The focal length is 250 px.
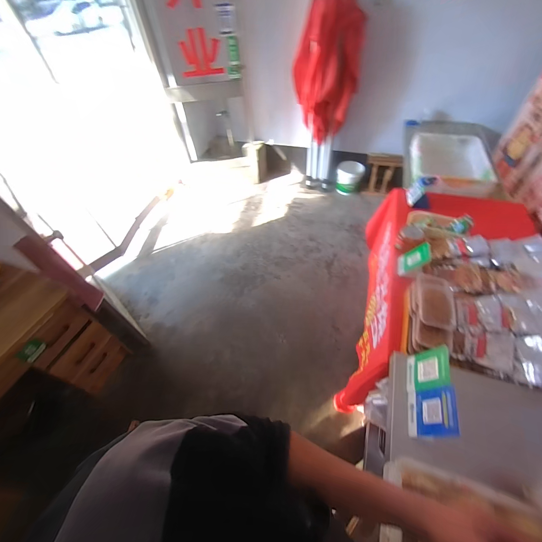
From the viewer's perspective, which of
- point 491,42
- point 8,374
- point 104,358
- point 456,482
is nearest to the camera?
point 456,482

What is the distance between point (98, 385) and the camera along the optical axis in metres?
1.599

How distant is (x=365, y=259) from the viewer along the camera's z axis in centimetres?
233.4

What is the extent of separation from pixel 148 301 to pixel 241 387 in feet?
3.528

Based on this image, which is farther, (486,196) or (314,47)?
(314,47)

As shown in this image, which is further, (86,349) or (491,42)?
(491,42)

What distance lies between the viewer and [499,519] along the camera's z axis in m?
0.539

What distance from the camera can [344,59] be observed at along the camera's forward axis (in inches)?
79.74

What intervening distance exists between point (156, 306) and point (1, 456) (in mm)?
1141

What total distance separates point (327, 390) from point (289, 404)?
256 millimetres

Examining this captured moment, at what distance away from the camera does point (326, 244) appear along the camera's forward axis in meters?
2.441

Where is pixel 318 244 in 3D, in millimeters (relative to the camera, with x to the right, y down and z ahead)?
(462, -252, 2460)

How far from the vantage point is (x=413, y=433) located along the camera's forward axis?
73.3 centimetres

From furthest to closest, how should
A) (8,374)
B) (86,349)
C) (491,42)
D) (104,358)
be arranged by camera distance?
1. (491,42)
2. (104,358)
3. (86,349)
4. (8,374)

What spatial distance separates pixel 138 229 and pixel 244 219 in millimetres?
1093

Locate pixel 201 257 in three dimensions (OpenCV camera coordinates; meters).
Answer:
(-0.675, -0.128, 2.483)

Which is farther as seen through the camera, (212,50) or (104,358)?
(212,50)

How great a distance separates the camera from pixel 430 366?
2.500 ft

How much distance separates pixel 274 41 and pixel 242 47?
273mm

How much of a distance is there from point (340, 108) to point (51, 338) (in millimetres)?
2687

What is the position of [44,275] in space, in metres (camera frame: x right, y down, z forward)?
(-1.096, 0.023, 1.233)

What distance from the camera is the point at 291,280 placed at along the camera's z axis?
216.2 centimetres

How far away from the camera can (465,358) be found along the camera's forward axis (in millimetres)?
911
